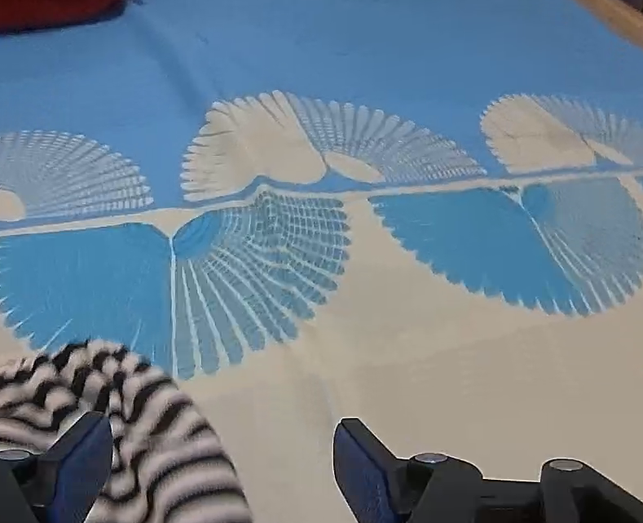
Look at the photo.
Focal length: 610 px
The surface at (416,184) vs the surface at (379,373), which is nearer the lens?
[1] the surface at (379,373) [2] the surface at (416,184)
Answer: 1
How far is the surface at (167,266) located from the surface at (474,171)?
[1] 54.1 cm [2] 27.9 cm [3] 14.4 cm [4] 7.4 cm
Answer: 2
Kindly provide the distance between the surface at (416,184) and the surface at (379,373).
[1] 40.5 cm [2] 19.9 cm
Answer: 2
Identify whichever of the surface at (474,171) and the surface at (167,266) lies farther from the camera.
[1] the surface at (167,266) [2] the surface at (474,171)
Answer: 2
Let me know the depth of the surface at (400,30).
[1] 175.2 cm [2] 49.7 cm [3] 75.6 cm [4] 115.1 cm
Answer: 3
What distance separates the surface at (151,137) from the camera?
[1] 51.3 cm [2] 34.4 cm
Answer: 1
